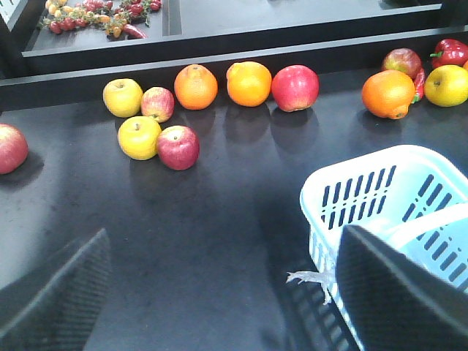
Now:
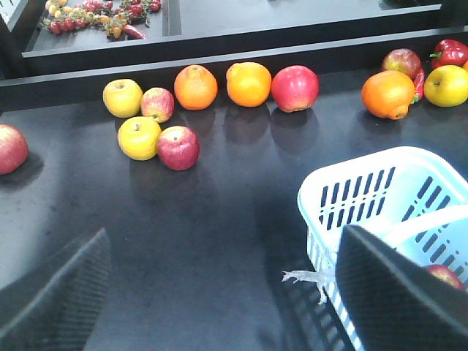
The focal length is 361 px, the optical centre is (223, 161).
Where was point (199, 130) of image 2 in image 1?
[199, 130]
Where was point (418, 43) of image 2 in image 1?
[418, 43]
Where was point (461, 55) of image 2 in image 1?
[461, 54]
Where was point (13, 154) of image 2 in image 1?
[13, 154]
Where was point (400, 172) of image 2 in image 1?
[401, 171]
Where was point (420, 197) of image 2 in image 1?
[421, 195]
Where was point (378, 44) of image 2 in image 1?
[378, 43]
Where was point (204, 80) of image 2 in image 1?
[204, 79]
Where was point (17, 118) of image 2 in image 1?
[17, 117]
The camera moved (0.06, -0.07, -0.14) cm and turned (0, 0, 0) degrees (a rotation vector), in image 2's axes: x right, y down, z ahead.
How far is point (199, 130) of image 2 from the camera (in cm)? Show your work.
In image 1: (199, 130)
Lens distortion: small
Without the rotation = (199, 130) rotated by (0, 0, 0) degrees = (199, 130)
Disparity in x = 199 - 199 = 0 px, too small to triangulate
Depth ~ 73.8 cm
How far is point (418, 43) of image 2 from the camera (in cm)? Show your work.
In image 1: (418, 43)
Lens distortion: small
Without the rotation = (418, 43) rotated by (0, 0, 0) degrees = (418, 43)
Disparity in x = 418 - 418 = 0 px, too small to triangulate
Depth ~ 80.4 cm
